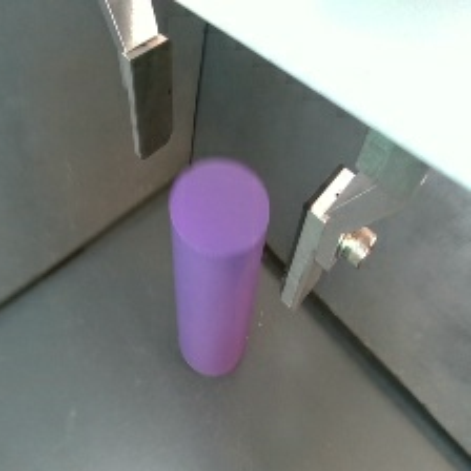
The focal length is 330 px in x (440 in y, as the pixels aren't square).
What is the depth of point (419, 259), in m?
0.214
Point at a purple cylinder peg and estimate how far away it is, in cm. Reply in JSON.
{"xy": [219, 209], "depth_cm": 16.4}
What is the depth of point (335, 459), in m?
0.205
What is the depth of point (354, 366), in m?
0.234
